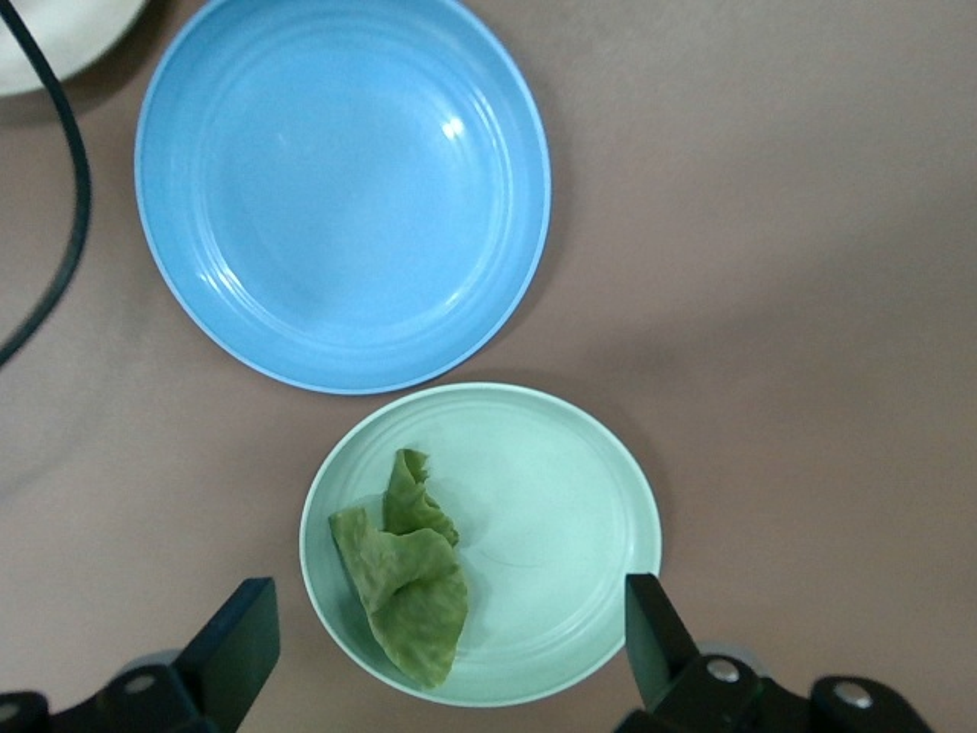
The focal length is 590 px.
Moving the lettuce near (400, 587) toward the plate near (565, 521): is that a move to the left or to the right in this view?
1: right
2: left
1
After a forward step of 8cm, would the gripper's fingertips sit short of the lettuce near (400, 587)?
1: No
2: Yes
2
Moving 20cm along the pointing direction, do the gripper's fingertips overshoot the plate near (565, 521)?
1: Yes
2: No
1
